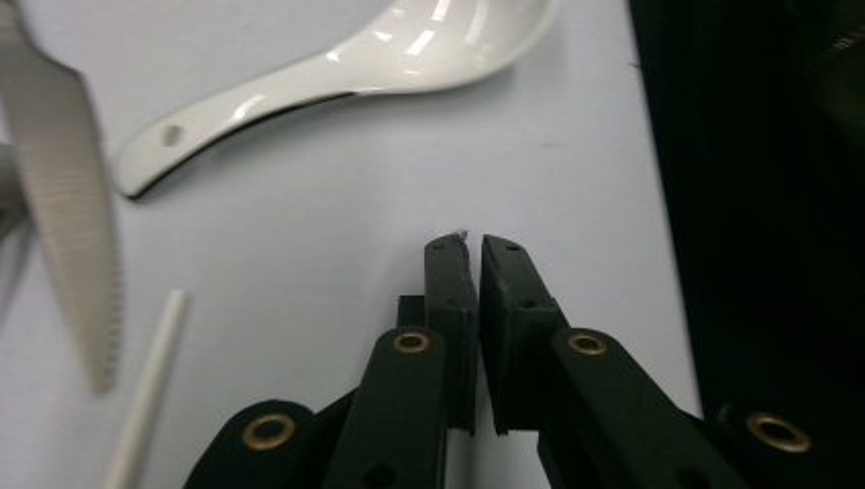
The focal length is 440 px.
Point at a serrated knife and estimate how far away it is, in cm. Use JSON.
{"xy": [45, 106], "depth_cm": 12.6}
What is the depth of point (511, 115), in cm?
13.5
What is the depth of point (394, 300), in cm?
10.9
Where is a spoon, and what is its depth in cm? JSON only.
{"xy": [437, 43], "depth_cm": 12.8}
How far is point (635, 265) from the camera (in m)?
0.118
